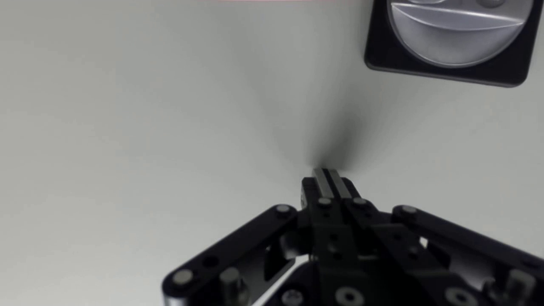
Relative to the camera, the latch at (x=457, y=40) sits at a depth of 163 mm.
A string stretched from the point at (x=321, y=129) to the point at (x=180, y=109) would measure 91 mm.
The point at (x=267, y=225) sits 111 mm from the camera.
From the viewpoint of this photo, the point at (x=321, y=129) is 182 mm away.
From the camera, the point at (x=85, y=263) is more distant than the point at (x=217, y=116) by 32 mm.
